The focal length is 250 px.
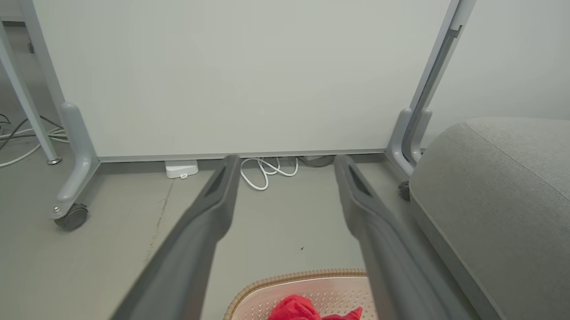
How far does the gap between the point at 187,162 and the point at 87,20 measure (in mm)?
426

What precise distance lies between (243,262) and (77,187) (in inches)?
17.68

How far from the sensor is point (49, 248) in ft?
1.853

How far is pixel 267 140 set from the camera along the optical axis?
2.519ft

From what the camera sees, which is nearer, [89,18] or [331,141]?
[89,18]

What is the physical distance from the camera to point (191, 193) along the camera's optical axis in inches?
28.99

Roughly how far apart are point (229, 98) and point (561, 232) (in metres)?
0.691

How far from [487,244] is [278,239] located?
1.415ft

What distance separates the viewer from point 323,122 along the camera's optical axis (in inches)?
29.95

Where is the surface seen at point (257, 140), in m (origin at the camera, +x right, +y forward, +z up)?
(-0.083, 0.761, 0.061)

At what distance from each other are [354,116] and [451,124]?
1.266 feet

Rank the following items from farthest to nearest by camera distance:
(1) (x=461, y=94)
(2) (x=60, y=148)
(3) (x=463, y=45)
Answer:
(2) (x=60, y=148) > (1) (x=461, y=94) > (3) (x=463, y=45)

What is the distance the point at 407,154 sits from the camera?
87.2cm

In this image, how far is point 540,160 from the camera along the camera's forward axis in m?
0.387

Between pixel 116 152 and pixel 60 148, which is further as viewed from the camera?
pixel 60 148

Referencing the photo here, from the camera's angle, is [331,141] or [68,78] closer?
[68,78]

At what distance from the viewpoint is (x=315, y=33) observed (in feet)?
1.949

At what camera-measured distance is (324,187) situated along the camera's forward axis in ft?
2.622

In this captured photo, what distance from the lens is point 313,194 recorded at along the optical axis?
0.773m

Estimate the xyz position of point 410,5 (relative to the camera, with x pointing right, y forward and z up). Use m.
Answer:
(0.317, 0.585, 0.391)

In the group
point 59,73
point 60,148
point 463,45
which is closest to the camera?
point 59,73

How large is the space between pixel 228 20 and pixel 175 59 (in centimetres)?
15.6

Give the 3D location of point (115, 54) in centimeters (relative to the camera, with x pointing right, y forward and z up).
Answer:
(-38.2, 55.4, 23.8)
